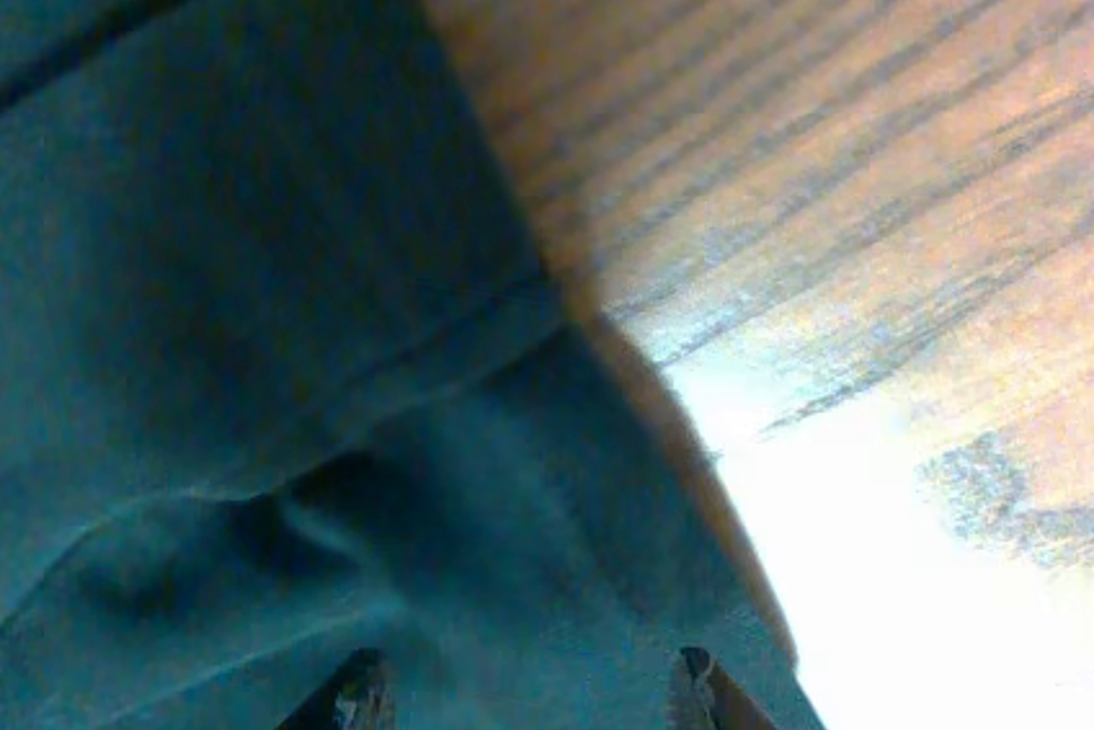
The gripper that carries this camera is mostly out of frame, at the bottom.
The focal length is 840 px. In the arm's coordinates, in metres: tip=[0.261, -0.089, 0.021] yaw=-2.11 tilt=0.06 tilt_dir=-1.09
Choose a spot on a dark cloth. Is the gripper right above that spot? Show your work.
Dark cloth: at (174, 426)
Where the gripper would land: (524, 560)
Gap right in the picture ≈ -0.050 m
Gap up in the picture ≈ 0.020 m
Picture right, in the arm's axes = (cos(yaw), sin(yaw)) = (cos(-2.11), sin(-2.11)) = (-0.513, -0.858)
Picture up, in the arm's axes = (-sin(yaw), cos(yaw)) = (0.858, -0.513)
Move = gap right * picture right + gap up * picture up = -0.050 * (-0.513, -0.858) + 0.020 * (0.858, -0.513) = (0.043, 0.033) m
Target = tip + move = (0.261, -0.089) + (0.043, 0.033) = (0.304, -0.056) m
Distance to move = sqrt(0.043^2 + 0.033^2) = 0.054 m
Lined up (within 0.02 m)? 0.054 >= 0.02, so no
